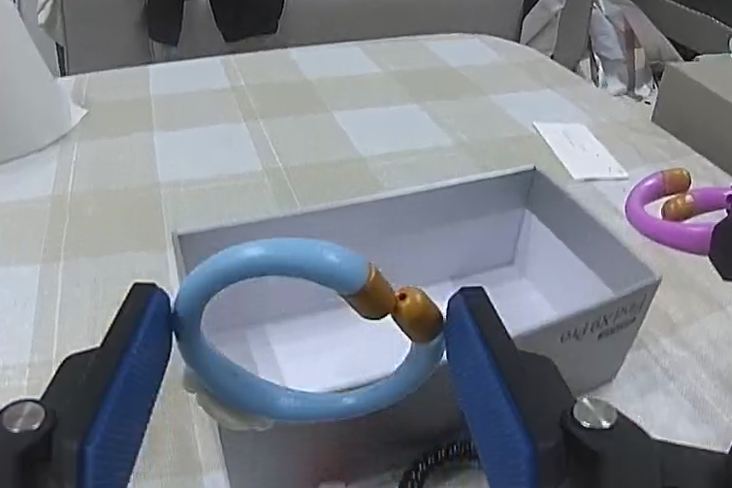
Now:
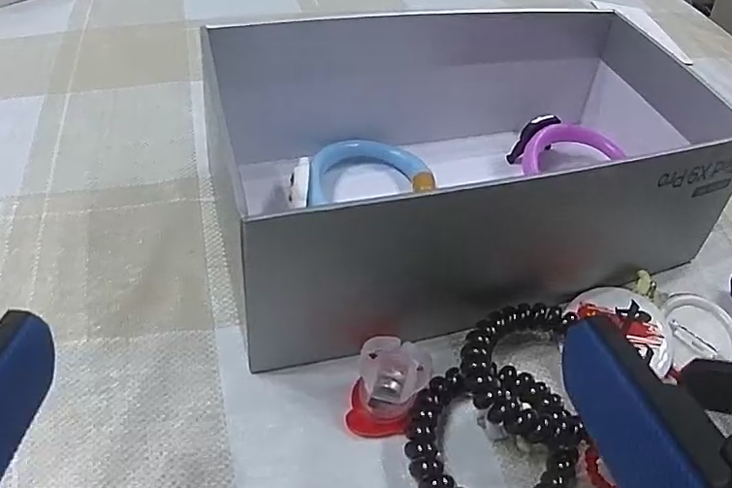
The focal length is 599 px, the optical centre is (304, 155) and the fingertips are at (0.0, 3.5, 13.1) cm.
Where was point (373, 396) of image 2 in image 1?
out of view
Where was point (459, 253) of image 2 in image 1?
[392, 416]
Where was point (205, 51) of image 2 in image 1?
[175, 244]
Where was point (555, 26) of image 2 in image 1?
[484, 188]
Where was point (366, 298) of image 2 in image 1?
[322, 447]
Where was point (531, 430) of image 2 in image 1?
out of view
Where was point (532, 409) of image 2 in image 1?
out of view
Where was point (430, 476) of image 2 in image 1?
out of view
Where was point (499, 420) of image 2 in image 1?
out of view
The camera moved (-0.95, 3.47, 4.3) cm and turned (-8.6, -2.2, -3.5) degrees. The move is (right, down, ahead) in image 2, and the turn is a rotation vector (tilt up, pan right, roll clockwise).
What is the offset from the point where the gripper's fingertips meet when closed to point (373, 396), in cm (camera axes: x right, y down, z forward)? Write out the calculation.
Match in image 1: out of view, so can't triangulate
Estimated depth: about 15.0 cm
Right of the camera: about 1.8 cm
Down from the camera: about 6.4 cm
From the fingertips = (right, down, depth) - fingertips = (1.8, 6.4, 15.0) - (0.0, 3.5, 13.1) = (1.8, 2.9, 1.9) cm
Would closing now pinch that exact spot? no
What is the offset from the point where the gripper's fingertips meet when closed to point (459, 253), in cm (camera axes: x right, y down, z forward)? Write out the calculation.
Match in image 1: (392, 416)
Lens distortion: too large to triangulate
Estimated depth: about 15.2 cm
Right of the camera: about 4.1 cm
Down from the camera: about 2.6 cm
From the fingertips = (right, down, depth) - fingertips = (4.1, 2.6, 15.2) - (0.0, 3.5, 13.1) = (4.1, -0.9, 2.1) cm
Would closing now pinch that exact spot? no
